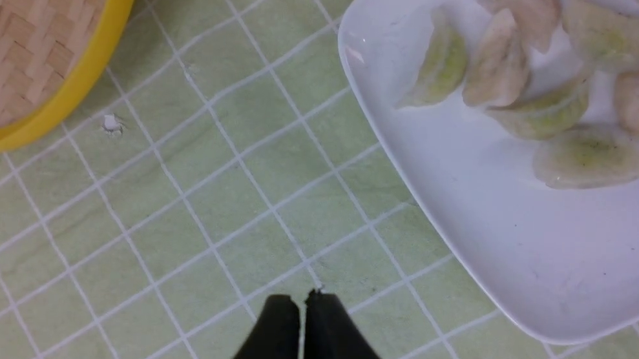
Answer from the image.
In this picture, how far from the camera is the surface at (350, 297), in millimetres? 360
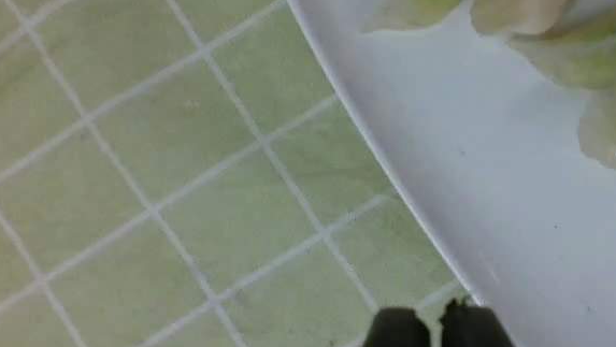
In this picture, how far from the camera is the surface at (557, 2), in millimetres? 313
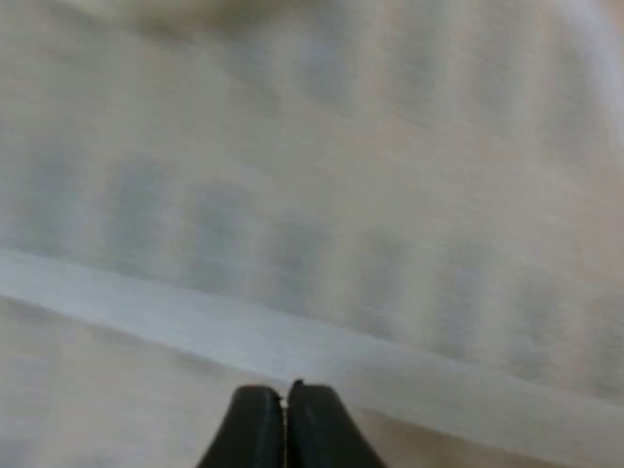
In this picture, how far from the camera is the surface at (55, 187), in millimetres? 134
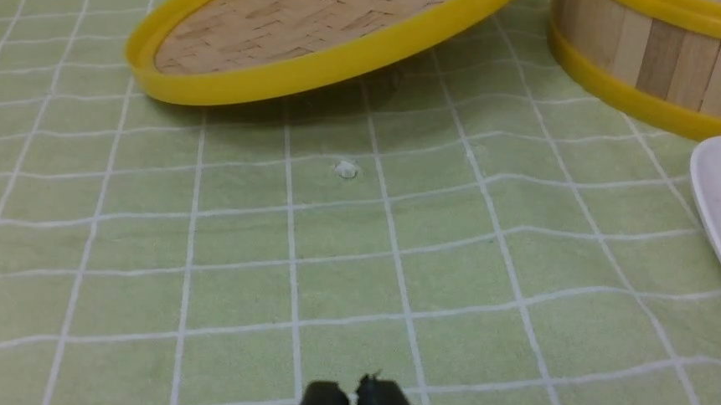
In this picture, how far from the camera is the surface at (256, 20), in millimetres? 522
